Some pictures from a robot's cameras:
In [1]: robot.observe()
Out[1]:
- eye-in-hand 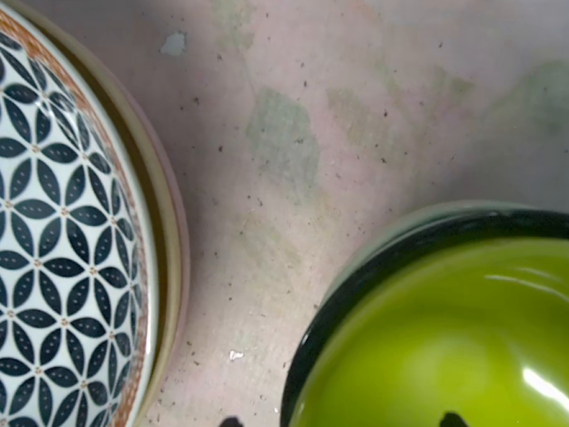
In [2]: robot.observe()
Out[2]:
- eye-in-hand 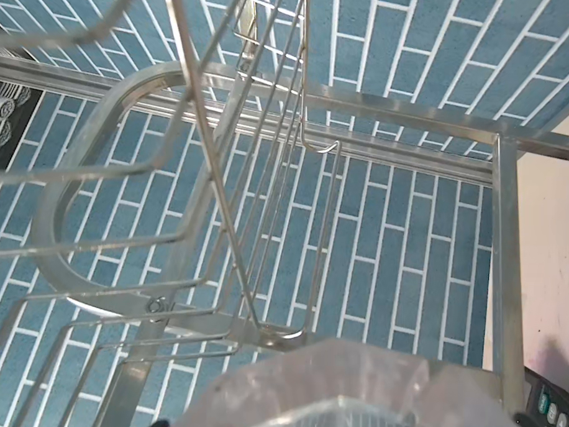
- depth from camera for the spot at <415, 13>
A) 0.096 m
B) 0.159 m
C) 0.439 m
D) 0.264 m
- C
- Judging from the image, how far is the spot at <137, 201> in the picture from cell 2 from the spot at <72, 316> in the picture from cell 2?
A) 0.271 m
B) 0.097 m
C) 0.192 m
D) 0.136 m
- C
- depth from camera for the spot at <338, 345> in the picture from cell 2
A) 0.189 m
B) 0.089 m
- B
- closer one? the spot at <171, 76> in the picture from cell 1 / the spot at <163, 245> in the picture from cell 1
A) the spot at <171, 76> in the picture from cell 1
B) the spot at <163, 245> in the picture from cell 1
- B
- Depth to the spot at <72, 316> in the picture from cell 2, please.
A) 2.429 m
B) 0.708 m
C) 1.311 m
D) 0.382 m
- B
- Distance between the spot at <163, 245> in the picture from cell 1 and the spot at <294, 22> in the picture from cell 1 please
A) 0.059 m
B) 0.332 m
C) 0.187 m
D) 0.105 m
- D
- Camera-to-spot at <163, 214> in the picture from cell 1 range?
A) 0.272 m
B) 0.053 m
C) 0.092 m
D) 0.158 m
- D
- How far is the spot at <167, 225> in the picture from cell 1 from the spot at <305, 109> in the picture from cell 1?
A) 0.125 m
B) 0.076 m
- B
